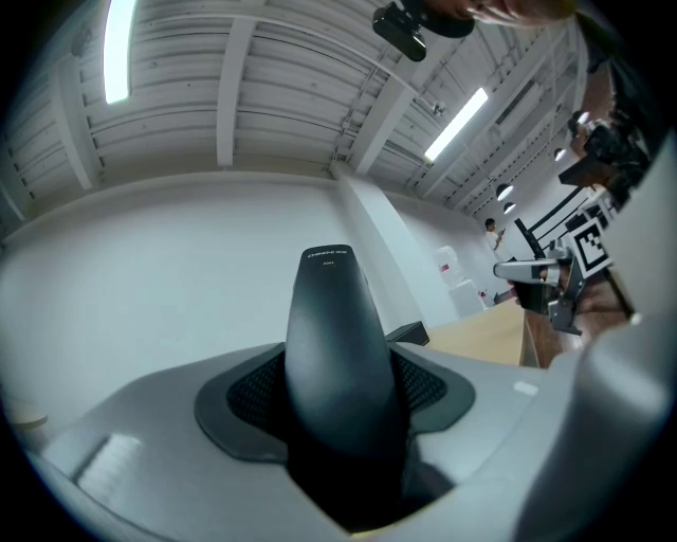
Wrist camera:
Input: Distance to the spot at pixel (x=474, y=198) exceeds distance to the spot at pixel (x=295, y=216) by how much (centimeters)?
Output: 245.2 cm
Input: Give me the depth of the handset @ (x=336, y=350). Measure in centimeters.
Output: 9.0 cm
Input: The spot at pixel (x=219, y=290) is how far from the camera (centimeters)?
Output: 89.8 cm
Input: What is the depth value of the spot at pixel (x=476, y=343) (centimeters)?
Output: 33.7 cm
